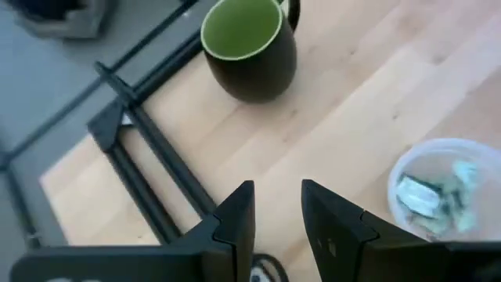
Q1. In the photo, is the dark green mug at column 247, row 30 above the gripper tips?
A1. yes

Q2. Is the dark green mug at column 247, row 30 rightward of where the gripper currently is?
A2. no

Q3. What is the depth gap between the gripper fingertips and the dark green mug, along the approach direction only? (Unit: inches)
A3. 7.2 inches

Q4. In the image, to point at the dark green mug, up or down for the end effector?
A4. up

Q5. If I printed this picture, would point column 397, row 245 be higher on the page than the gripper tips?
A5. no

